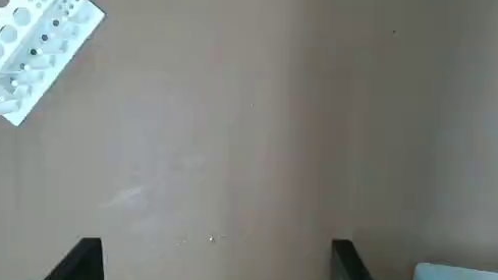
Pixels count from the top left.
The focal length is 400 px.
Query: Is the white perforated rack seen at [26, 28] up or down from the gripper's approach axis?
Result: up
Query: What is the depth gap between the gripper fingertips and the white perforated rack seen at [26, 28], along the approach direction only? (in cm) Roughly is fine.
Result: 34
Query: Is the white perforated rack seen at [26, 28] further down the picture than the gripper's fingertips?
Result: no
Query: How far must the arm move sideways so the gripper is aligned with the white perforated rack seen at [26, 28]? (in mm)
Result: left 262
